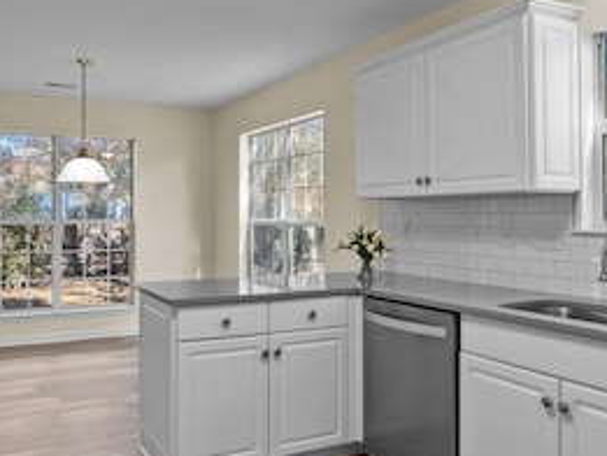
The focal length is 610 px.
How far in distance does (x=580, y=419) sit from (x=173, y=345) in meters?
1.65

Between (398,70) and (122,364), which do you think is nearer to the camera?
(398,70)

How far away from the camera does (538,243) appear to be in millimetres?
3188

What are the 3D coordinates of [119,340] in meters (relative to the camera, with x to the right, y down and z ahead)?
(-1.87, 1.12, 6.09)

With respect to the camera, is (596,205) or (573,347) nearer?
(573,347)

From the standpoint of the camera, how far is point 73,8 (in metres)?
3.49

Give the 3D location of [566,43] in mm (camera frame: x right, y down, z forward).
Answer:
(1197, -860, 2915)

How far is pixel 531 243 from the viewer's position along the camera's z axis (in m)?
3.23

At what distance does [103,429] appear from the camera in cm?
362

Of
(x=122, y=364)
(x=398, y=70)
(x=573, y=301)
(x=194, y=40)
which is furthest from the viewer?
(x=122, y=364)

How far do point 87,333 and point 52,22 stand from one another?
3.51 meters

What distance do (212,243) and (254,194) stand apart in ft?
3.37

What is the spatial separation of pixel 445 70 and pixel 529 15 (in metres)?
0.51

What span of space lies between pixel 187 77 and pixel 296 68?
39.1 inches

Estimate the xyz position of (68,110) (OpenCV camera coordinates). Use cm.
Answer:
(-241, -120, 604)

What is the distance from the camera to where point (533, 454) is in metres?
2.39

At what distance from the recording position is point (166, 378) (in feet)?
9.46

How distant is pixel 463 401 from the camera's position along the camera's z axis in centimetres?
268

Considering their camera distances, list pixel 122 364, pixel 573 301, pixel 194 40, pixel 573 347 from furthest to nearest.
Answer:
pixel 122 364, pixel 194 40, pixel 573 301, pixel 573 347

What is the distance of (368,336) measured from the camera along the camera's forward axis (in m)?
3.19

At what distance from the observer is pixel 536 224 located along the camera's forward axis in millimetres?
3200

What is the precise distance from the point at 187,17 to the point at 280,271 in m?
2.67

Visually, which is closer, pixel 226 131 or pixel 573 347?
pixel 573 347
